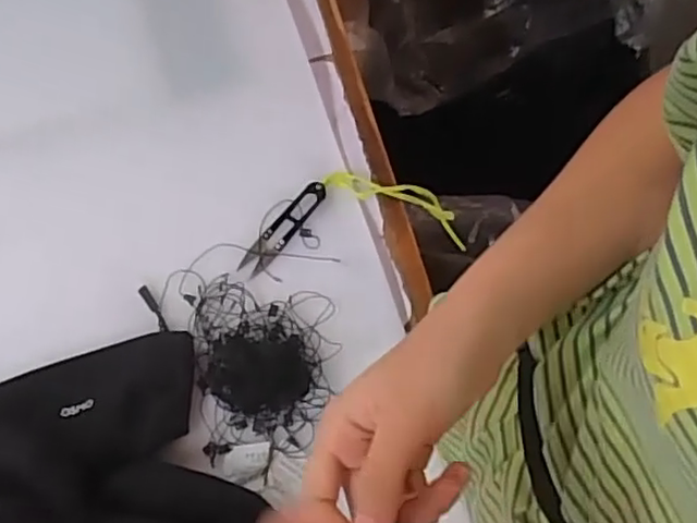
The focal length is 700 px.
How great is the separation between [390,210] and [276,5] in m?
0.231

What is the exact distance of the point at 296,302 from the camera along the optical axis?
23.32 inches

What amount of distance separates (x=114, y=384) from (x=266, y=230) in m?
0.180

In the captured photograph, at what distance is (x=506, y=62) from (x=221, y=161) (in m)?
0.678

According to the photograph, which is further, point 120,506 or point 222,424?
point 222,424

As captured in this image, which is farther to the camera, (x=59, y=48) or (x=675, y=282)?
(x=59, y=48)

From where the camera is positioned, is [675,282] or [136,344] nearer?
[675,282]

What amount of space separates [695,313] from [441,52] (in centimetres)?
95.1

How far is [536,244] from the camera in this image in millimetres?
356

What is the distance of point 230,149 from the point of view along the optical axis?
0.681 metres

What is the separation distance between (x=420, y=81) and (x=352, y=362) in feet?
2.031

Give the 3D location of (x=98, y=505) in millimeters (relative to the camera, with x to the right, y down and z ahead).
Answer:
(-180, 175, 496)

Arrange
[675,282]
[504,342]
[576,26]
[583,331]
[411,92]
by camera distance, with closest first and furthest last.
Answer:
[675,282] → [504,342] → [583,331] → [411,92] → [576,26]

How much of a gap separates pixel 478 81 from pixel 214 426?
0.840 m

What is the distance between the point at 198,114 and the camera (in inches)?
26.51

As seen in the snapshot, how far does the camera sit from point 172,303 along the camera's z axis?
589 millimetres

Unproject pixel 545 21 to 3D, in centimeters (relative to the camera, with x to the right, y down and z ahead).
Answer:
(31.3, -38.7, 114.7)

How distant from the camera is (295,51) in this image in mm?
662

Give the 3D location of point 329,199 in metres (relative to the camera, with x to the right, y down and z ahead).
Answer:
(-0.018, -0.054, 0.612)

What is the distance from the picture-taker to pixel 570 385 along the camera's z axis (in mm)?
386

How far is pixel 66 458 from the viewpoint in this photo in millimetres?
506

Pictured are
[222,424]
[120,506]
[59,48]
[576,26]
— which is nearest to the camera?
[120,506]

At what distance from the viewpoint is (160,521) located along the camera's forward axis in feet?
1.646
